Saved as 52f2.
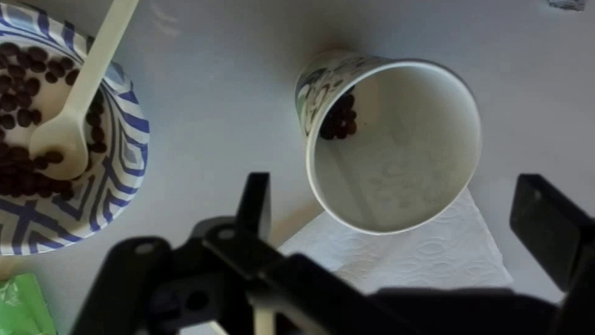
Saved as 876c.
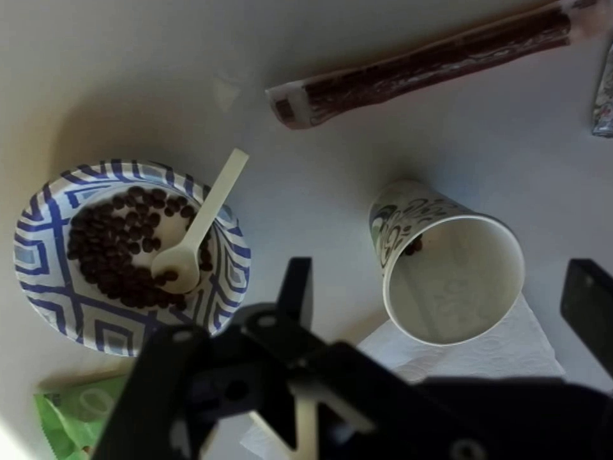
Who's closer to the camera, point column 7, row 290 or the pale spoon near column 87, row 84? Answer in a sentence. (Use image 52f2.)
The pale spoon near column 87, row 84 is closer.
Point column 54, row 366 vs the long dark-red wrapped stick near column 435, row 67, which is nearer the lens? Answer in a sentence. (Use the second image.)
It looks like the long dark-red wrapped stick near column 435, row 67 is nearer.
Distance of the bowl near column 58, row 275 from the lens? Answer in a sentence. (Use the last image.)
It's about 34.9 centimeters away.
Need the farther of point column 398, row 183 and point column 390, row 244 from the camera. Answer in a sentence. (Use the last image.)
Point column 398, row 183 is the more distant one.
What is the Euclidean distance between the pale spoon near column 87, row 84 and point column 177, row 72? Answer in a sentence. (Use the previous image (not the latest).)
My estimate is 5.8 centimeters.
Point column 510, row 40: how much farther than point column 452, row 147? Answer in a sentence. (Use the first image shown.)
Point column 510, row 40 is farther by 8.5 centimeters.
